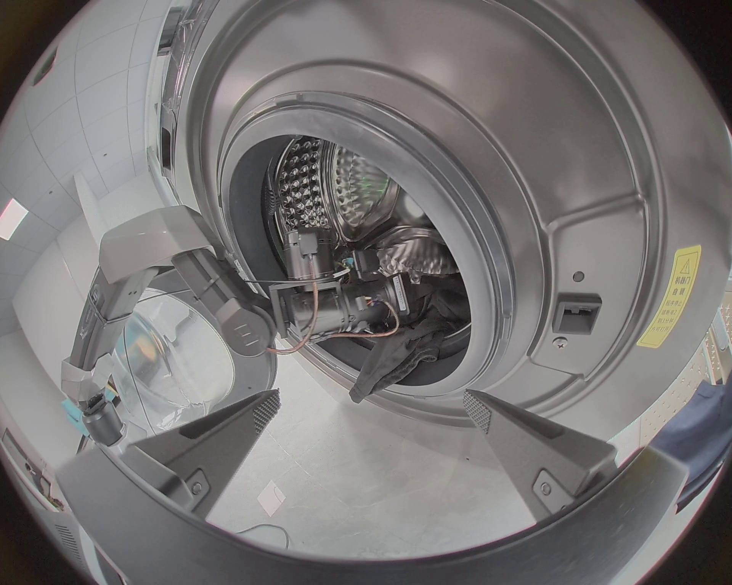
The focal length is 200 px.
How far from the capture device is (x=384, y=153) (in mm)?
73

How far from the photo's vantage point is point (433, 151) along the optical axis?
65mm

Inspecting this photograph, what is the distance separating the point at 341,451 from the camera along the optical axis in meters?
0.459

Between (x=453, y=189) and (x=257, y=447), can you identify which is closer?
(x=453, y=189)

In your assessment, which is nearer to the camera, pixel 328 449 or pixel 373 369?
pixel 373 369

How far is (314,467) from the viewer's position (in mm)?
435

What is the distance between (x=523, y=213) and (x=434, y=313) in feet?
0.723

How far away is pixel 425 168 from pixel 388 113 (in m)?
0.028

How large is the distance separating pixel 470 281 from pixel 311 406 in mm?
719

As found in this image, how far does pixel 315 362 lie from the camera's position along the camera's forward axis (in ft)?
1.230

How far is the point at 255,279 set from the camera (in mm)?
271

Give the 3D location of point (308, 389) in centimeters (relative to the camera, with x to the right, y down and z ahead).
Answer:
(-22.1, 37.5, 69.6)

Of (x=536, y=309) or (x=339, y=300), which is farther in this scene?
(x=339, y=300)

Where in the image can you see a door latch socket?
(576, 316)

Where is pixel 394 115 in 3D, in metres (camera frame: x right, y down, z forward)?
(0.011, -0.071, 0.063)

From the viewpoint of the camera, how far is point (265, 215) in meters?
0.250

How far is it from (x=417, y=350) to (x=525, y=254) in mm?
193

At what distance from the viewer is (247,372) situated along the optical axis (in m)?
0.340
